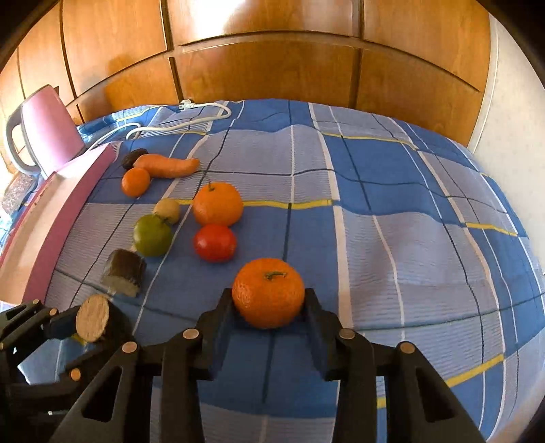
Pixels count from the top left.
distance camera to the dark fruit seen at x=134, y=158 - 23.4 cm.
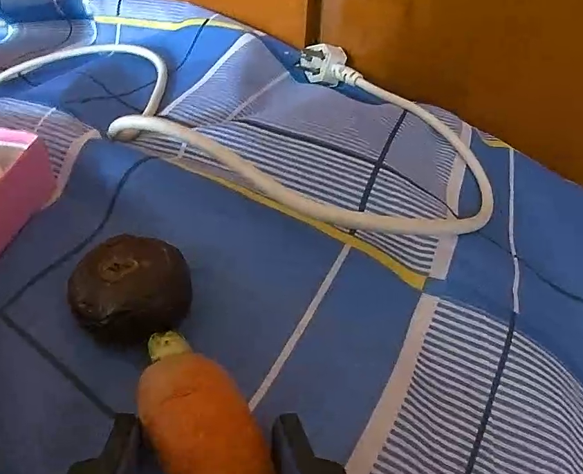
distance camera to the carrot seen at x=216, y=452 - 9.1 cm.
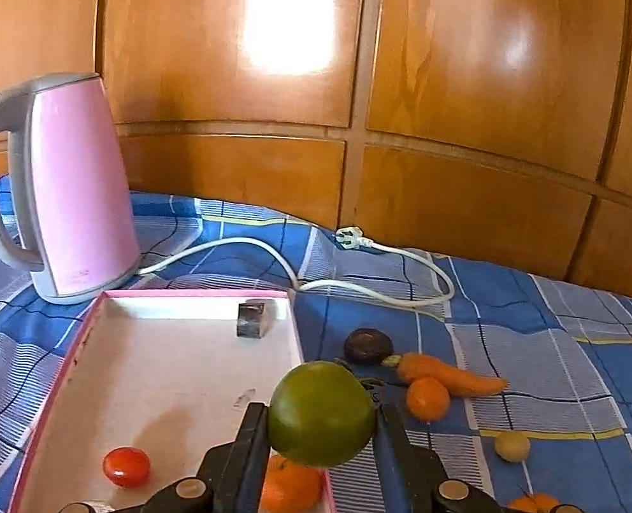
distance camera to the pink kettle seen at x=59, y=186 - 32.2 cm.
